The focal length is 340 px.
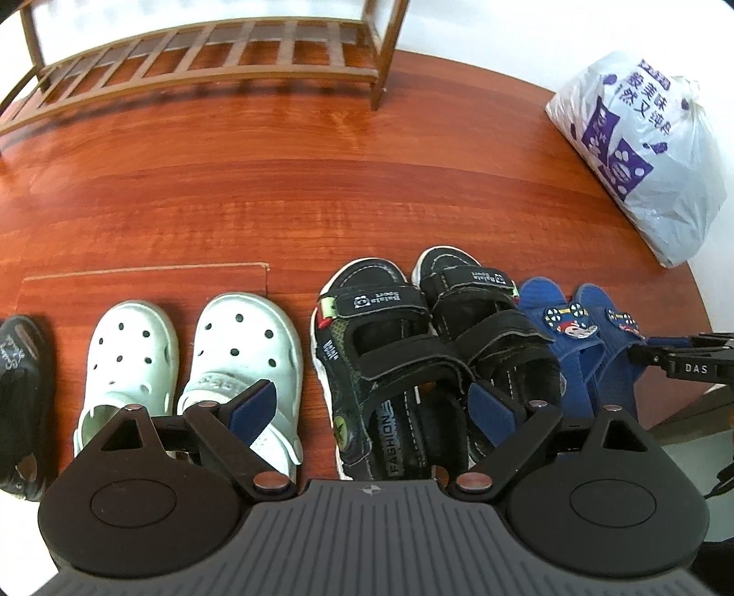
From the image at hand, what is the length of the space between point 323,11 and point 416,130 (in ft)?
1.030

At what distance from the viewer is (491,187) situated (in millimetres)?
399

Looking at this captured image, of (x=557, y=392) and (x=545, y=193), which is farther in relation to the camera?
(x=545, y=193)

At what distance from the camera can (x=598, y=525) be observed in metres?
0.041

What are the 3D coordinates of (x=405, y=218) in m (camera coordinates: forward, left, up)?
(0.346, -0.032, 0.086)

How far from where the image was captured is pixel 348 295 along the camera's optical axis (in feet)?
0.787

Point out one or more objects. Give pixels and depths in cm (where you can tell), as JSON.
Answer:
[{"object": "dark shoe", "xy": [21, 390]}, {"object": "low wooden shoe rack", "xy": [207, 55], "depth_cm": 42.4}]

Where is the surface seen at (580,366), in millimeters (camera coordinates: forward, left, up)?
(284, -198, -63)

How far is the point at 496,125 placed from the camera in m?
0.471

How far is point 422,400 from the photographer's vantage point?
0.231 m

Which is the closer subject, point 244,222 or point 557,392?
point 557,392

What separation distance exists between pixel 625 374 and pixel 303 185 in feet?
1.321

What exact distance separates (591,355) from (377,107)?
39.9cm

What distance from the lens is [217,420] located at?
82mm

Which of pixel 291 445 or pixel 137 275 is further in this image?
pixel 137 275

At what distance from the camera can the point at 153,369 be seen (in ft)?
0.649

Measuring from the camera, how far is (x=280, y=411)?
0.208 meters

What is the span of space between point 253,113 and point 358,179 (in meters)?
0.177
